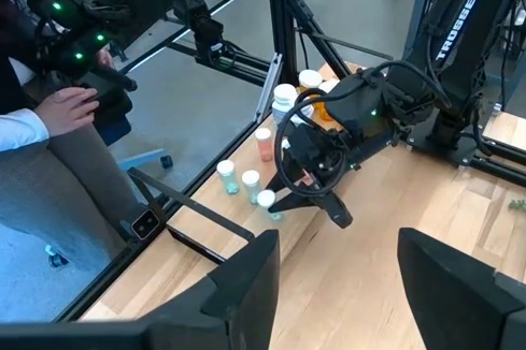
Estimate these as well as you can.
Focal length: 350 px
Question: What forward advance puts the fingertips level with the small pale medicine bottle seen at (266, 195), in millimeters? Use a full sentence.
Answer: Along the gripper's pointing direction, the small pale medicine bottle seen at (266, 195) lies ahead of the fingertips by 374 mm.

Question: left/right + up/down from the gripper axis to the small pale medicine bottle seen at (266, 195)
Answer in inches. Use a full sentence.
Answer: To center the small pale medicine bottle seen at (266, 195) on the tool axis, the gripper moves 2.9 in to the left and 5.2 in down.

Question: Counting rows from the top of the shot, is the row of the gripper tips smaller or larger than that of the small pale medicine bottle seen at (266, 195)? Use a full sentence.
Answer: The row number is larger for the gripper tips.

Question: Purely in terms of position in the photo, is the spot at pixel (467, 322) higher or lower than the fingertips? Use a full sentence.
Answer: The spot at pixel (467, 322) is lower in the photo.

